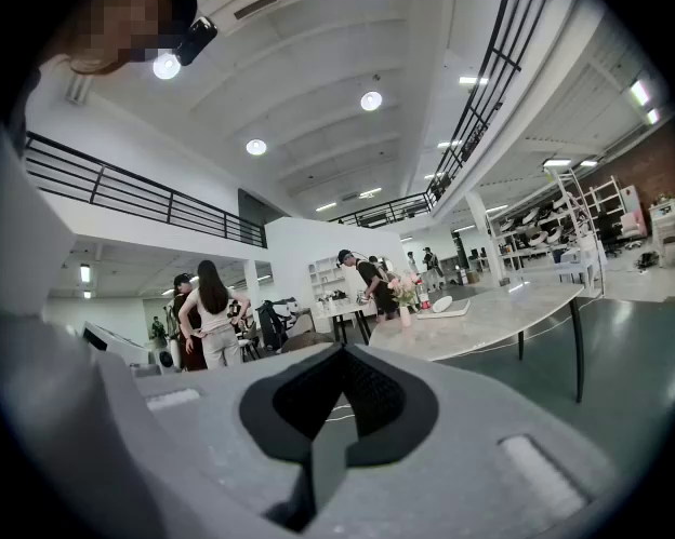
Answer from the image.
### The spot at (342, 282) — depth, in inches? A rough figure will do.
173

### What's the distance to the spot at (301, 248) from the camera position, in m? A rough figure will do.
4.83

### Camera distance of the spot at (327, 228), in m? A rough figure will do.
4.66

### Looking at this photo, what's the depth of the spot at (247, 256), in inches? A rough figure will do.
169

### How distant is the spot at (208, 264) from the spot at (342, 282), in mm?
3391

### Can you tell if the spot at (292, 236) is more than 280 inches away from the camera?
Nope.

